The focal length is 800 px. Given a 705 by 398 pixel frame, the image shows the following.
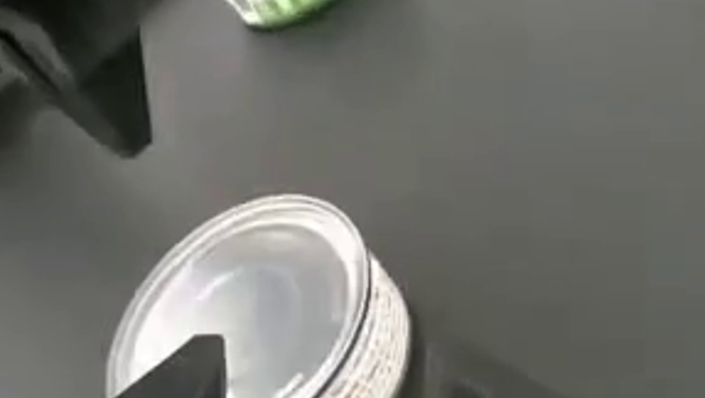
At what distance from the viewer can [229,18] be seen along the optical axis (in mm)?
409

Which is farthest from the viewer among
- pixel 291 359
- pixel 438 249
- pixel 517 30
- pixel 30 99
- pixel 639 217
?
pixel 30 99

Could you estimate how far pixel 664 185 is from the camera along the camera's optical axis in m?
0.220

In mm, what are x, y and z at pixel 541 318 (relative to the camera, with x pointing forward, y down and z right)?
(211, 31, 48)

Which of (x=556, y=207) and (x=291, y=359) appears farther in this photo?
(x=556, y=207)

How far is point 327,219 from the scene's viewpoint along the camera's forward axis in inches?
8.49

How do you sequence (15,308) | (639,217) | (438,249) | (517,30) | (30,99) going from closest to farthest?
1. (639,217)
2. (438,249)
3. (517,30)
4. (15,308)
5. (30,99)

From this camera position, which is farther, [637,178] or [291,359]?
[637,178]

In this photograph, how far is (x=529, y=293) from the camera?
218 mm

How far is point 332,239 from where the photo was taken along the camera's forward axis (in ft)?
0.690

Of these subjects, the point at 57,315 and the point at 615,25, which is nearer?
the point at 615,25

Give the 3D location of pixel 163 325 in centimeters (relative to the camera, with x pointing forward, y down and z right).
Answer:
(22.0, 3.6, -5.4)

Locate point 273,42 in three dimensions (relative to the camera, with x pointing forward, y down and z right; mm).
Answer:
(371, -72, -37)

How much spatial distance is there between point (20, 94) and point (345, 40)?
248 millimetres

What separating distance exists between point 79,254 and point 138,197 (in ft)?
0.117

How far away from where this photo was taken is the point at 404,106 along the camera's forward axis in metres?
0.295

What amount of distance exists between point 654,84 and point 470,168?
5.8 cm

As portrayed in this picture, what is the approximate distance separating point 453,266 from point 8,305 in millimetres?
210

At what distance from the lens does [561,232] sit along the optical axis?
0.226m

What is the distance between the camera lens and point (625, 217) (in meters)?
0.219

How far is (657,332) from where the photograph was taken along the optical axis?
194 millimetres

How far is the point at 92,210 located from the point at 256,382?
193 millimetres

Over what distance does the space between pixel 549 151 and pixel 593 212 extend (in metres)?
0.029
